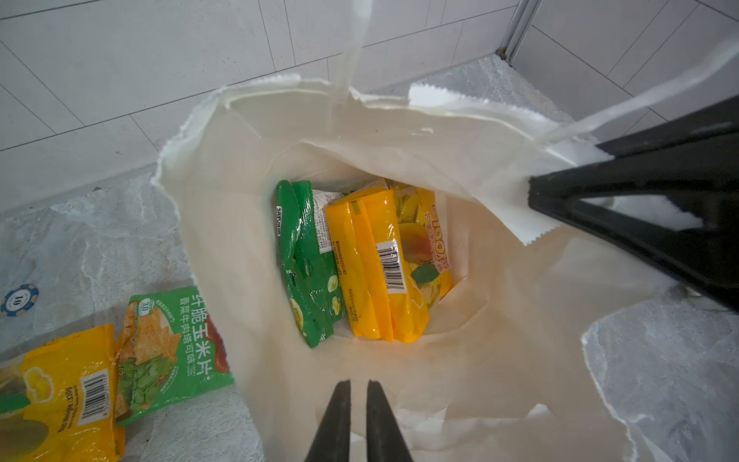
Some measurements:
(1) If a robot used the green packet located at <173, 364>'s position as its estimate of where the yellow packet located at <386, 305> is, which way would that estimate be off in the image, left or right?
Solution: left
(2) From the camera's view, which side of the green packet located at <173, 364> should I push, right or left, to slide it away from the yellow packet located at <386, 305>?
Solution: right
